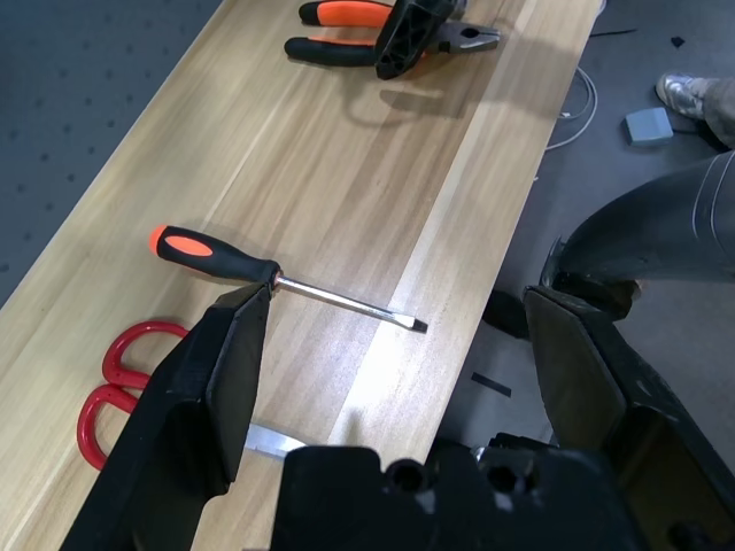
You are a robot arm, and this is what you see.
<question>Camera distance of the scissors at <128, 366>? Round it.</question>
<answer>approximately 28 centimeters</answer>
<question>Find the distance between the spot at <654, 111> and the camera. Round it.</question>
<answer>approximately 93 centimeters</answer>
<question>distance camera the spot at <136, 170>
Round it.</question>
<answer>approximately 33 centimeters</answer>
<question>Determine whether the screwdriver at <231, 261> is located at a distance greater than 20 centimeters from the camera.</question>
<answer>yes</answer>
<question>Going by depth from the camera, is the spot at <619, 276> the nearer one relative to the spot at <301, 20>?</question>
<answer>no</answer>
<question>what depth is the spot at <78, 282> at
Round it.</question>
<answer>approximately 30 centimeters</answer>
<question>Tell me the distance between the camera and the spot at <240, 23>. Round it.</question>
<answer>approximately 37 centimeters</answer>
